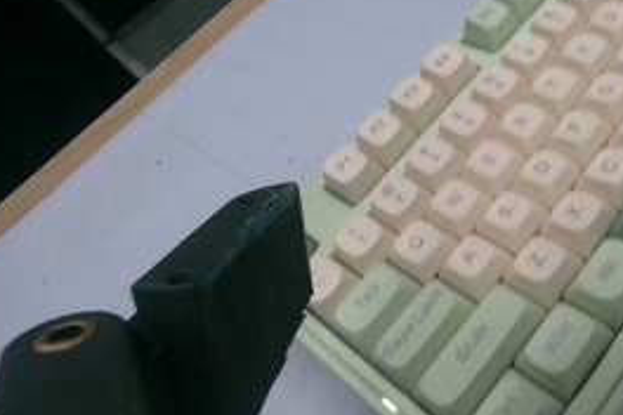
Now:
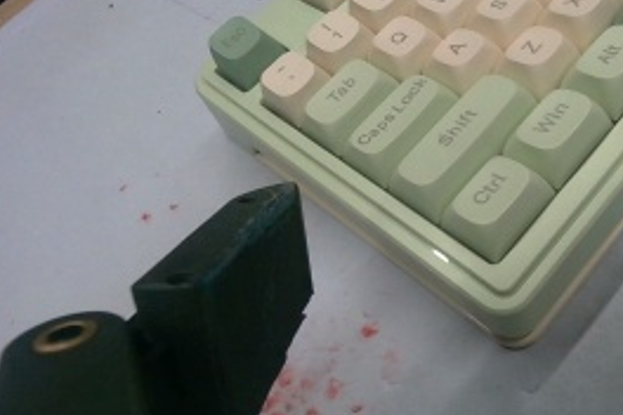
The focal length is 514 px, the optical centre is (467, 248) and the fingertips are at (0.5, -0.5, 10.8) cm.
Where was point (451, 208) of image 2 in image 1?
out of view
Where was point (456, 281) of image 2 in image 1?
out of view
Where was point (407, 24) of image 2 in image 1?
[423, 229]
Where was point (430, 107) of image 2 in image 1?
[448, 317]
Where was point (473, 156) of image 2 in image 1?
[488, 372]
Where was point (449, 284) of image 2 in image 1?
out of view
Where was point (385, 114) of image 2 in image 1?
[407, 323]
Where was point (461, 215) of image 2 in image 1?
out of view
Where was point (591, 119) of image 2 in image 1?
[593, 339]
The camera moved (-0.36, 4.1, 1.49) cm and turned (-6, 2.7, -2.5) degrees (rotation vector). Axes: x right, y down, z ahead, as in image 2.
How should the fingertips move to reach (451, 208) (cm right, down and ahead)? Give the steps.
Same point in image 1: out of view, so can't triangulate
Depth: about 11.8 cm
Right of the camera = (x - centre x) * depth / focal length = (451 - 467) * 11.8 / 514 = -0.4 cm
Down from the camera = (y - centre y) * depth / focal length = (208 - 248) * 11.8 / 514 = -0.9 cm
From the fingertips = (right, down, depth) - fingertips = (-0.4, -0.9, 11.8) - (0.5, -0.5, 10.8) = (-0.9, -0.4, 1.0) cm
If I closed now, would that point be between the fingertips? maybe
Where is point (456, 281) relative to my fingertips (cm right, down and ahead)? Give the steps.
Same point in image 1: out of view, so can't triangulate
Depth: about 11.8 cm
Right of the camera = (x - centre x) * depth / focal length = (456 - 467) * 11.8 / 514 = -0.3 cm
Down from the camera = (y - centre y) * depth / focal length = (281 - 248) * 11.8 / 514 = 0.8 cm
From the fingertips = (right, down, depth) - fingertips = (-0.3, 0.8, 11.8) - (0.5, -0.5, 10.8) = (-0.8, 1.3, 1.0) cm
If I closed now, would that point be between the fingertips? maybe
